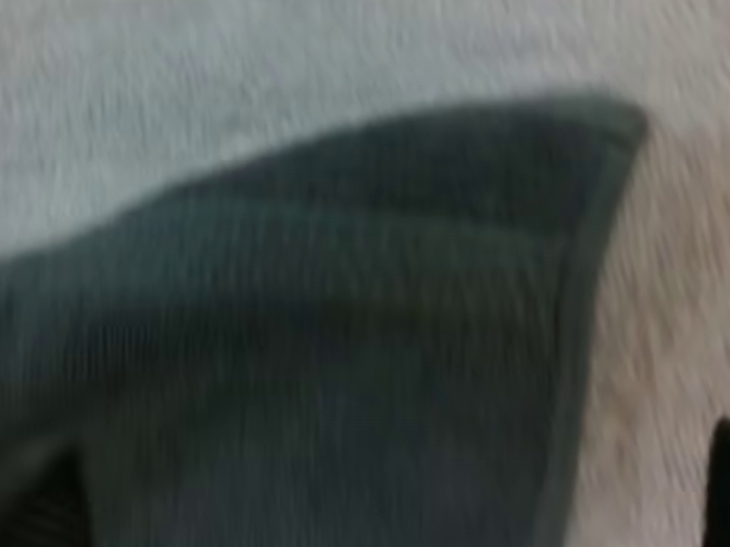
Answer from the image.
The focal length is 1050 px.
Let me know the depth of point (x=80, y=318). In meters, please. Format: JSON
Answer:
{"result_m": 0.233}
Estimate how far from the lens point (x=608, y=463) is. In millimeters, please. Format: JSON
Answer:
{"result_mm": 249}
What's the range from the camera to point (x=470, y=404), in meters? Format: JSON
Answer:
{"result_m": 0.225}
